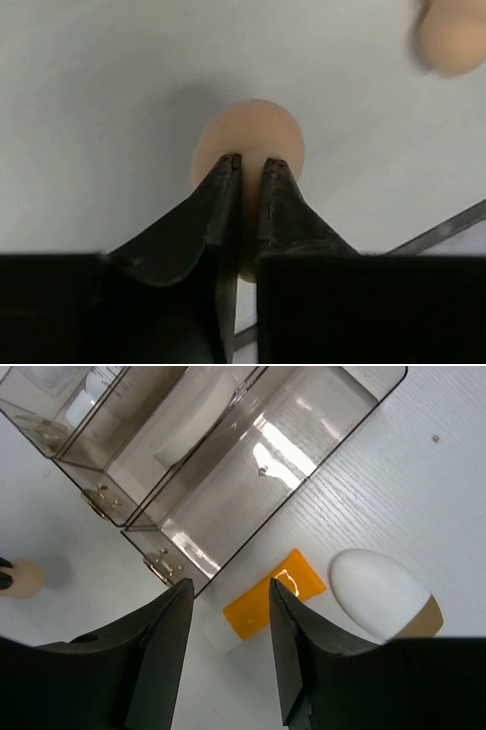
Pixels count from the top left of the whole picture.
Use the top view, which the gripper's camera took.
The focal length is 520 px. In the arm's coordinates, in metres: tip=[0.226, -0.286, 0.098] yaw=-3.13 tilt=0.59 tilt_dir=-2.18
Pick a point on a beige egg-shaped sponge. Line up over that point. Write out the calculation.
Beige egg-shaped sponge: at (246, 143)
Going straight down, the gripper lands at: (192, 80)
Offset right in the image ~ -0.001 m
Offset up in the image ~ 0.008 m (measured parallel to the ground, though from here the point appears below the landing spot)
Image right, in the arm's axes = (cos(yaw), sin(yaw)) = (cos(-3.13), sin(-3.13)) = (-1.000, -0.012)
Image up, in the arm's axes = (-sin(yaw), cos(yaw)) = (0.012, -1.000)
Move = offset right * image right + offset up * image up = -0.001 * (-1.000, -0.012) + 0.008 * (0.012, -1.000) = (0.001, -0.008) m
New position = tip + move = (0.226, -0.286) + (0.001, -0.008) = (0.227, -0.294) m
Length of the move = sqrt(0.001**2 + (-0.008)**2) = 0.008 m
Lined up already (within 0.02 m)? 0.008 < 0.02, so yes
